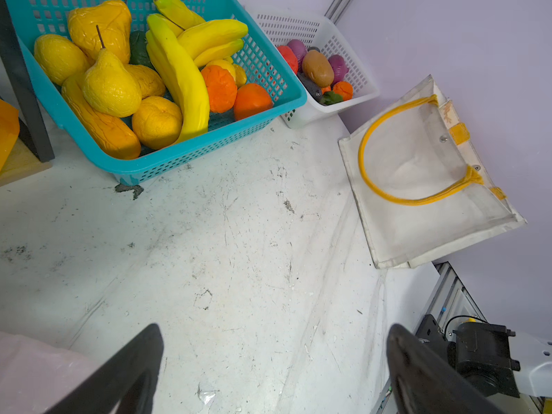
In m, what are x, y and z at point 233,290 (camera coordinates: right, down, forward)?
(-0.059, 0.110, 0.330)

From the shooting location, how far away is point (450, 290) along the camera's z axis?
0.615m

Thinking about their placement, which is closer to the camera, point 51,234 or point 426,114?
point 51,234

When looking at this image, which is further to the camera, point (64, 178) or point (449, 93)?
point (449, 93)

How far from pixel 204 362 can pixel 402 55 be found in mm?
744

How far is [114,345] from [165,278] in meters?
0.077

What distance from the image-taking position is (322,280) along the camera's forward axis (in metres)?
0.414

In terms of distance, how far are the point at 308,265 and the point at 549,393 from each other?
0.332 metres

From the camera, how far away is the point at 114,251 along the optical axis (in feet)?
0.913

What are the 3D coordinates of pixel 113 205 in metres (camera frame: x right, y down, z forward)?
(-0.205, -0.002, 0.297)

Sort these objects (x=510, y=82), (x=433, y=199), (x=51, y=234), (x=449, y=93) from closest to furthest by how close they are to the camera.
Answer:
(x=51, y=234) < (x=433, y=199) < (x=510, y=82) < (x=449, y=93)

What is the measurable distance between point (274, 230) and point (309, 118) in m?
0.235

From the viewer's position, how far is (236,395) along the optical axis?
28.2 cm

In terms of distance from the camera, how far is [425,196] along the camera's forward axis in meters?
0.471

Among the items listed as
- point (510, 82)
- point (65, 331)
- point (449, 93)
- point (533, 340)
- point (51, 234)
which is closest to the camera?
point (65, 331)

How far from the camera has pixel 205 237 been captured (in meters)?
0.340

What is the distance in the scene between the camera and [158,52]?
0.309 m

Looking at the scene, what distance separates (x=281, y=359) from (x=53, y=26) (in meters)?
0.506

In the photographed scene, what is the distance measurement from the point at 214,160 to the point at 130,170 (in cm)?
19.0

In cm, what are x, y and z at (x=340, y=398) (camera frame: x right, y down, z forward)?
(9.5, 26.3, 34.6)

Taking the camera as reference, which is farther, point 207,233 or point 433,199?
point 433,199

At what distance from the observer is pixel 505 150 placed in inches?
20.08

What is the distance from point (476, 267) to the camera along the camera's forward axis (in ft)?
2.034
